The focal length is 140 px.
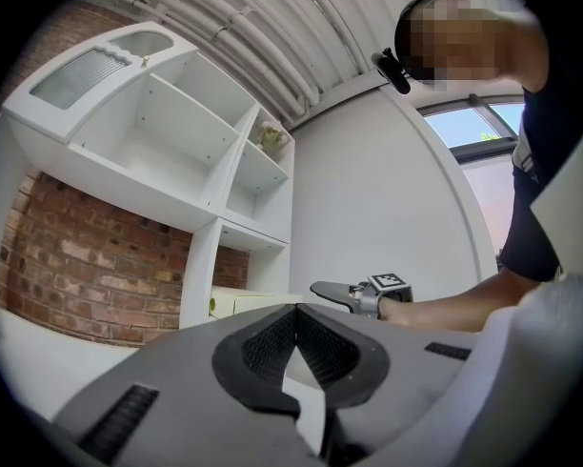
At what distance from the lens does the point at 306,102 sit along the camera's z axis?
1.172 metres

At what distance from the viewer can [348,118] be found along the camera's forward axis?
1.058 m

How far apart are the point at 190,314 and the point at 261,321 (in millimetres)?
401

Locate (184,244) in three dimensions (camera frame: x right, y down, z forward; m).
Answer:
(-0.450, 0.048, 0.529)

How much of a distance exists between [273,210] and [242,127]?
0.396m

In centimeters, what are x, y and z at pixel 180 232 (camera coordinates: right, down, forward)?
(-46.6, -0.3, 52.4)

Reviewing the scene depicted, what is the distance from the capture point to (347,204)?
843 mm

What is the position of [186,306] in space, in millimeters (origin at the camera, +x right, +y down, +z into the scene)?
(-324, 226, 364)

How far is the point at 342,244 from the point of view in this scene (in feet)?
2.596

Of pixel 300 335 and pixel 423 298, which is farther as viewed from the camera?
pixel 423 298

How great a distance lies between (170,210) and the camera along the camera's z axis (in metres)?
0.327

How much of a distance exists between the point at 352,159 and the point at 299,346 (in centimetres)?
110.9

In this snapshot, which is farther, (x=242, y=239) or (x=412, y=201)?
(x=412, y=201)

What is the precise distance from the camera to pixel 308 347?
8.8cm

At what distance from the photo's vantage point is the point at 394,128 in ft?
2.485

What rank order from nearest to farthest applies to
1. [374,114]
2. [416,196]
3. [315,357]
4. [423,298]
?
1. [315,357]
2. [423,298]
3. [416,196]
4. [374,114]

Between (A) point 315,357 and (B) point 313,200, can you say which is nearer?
(A) point 315,357

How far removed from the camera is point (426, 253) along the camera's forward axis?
1.690 ft

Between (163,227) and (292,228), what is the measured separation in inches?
30.82

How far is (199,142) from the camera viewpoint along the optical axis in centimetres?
46.8

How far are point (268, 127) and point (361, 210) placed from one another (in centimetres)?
69.0

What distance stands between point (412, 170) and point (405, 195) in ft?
0.606

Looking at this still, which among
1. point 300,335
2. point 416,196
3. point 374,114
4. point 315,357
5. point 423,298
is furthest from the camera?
point 374,114
